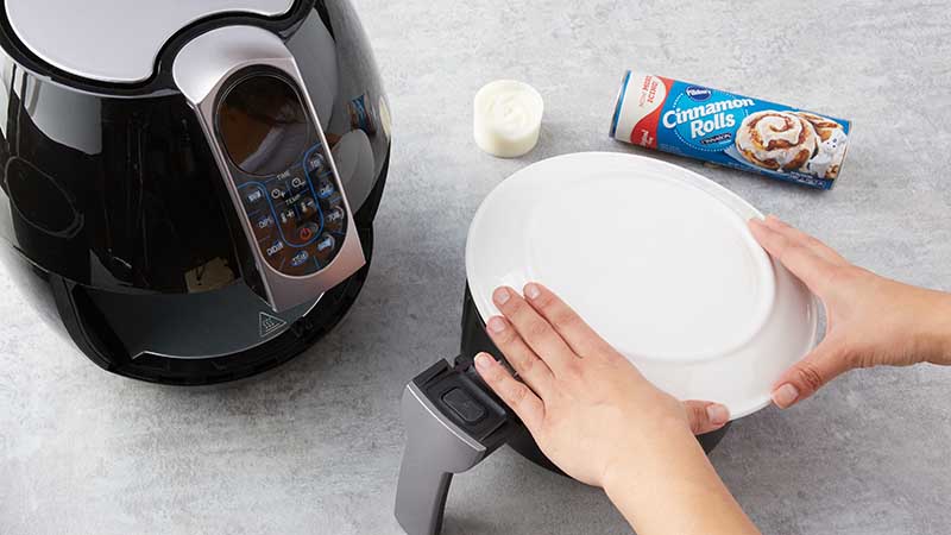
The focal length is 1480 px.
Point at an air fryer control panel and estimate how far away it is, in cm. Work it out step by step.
Location: (281, 174)
Edge pixels: (247, 76), (314, 271)
Size in the image = √((314 − 247)² + (271 − 76)²) = 206 px
Physical size ≈ 11.3 cm
Depth = focal length × physical size / size in the image = 1480 × 11.3 / 206 = 81.2 cm
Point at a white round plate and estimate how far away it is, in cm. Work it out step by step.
Location: (649, 271)
Edge pixels: (490, 193), (806, 352)
Size in the image = √((806 − 490)² + (352 − 193)²) = 354 px
Physical size ≈ 22.1 cm
Depth = focal length × physical size / size in the image = 1480 × 22.1 / 354 = 92.4 cm
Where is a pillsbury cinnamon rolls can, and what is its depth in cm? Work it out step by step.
Location: (730, 130)
Edge pixels: (616, 104), (844, 156)
Size in the image = √((844 − 616)² + (156 − 104)²) = 234 px
Physical size ≈ 17.6 cm
Depth = focal length × physical size / size in the image = 1480 × 17.6 / 234 = 111.3 cm
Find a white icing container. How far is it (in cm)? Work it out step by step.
Location: (508, 118)
Edge pixels: (502, 157), (512, 80)
Size in the image = √((512 − 502)² + (157 − 80)²) = 78 px
Physical size ≈ 6.0 cm
Depth = focal length × physical size / size in the image = 1480 × 6.0 / 78 = 113.8 cm
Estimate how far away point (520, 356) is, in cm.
89.0
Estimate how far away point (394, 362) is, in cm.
103.8
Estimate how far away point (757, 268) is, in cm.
93.7
